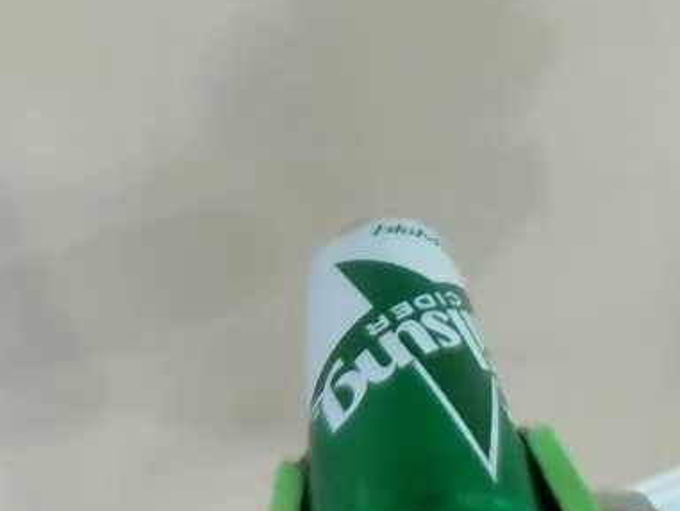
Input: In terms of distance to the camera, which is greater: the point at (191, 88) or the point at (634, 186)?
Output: point at (634, 186)
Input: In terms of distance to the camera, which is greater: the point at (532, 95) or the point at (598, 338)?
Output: point at (598, 338)
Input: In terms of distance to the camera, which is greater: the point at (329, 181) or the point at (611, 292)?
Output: point at (611, 292)
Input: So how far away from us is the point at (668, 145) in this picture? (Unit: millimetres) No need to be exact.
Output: 285
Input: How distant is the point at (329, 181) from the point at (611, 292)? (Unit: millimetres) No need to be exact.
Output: 159
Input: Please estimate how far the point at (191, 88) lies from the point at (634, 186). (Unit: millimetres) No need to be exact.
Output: 209
